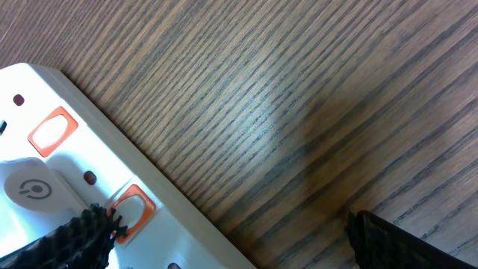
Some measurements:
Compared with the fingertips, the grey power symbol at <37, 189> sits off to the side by 2.8 inches to the left.
